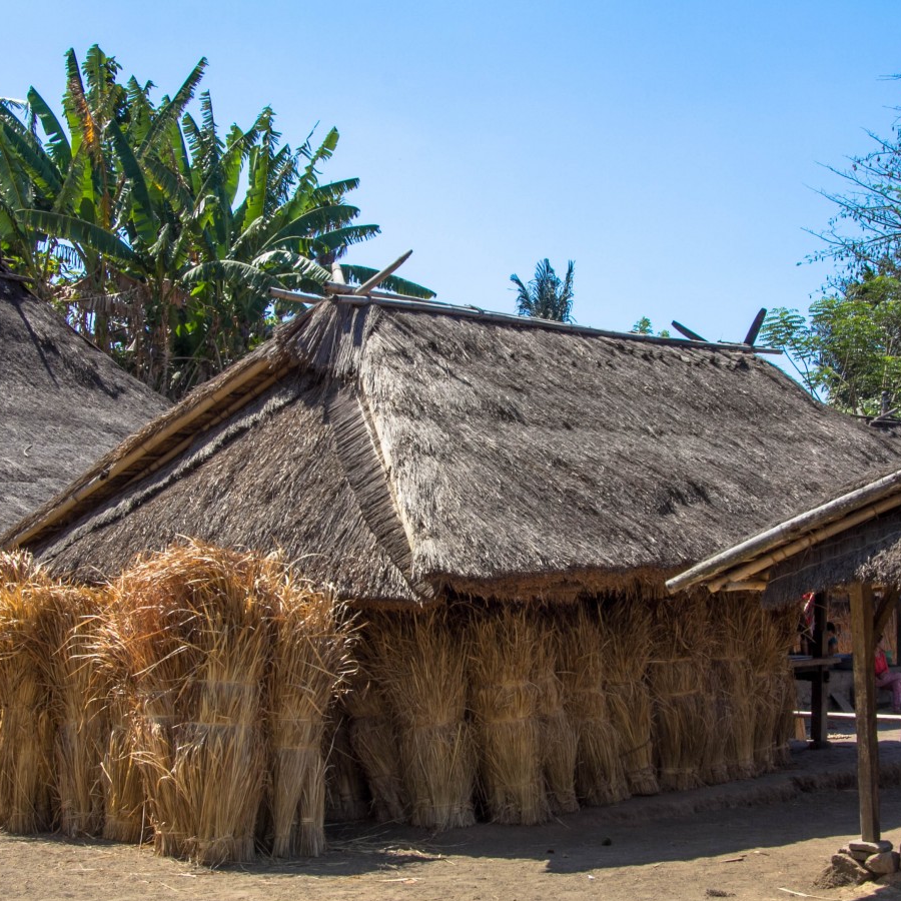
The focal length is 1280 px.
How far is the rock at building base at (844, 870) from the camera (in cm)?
647.3
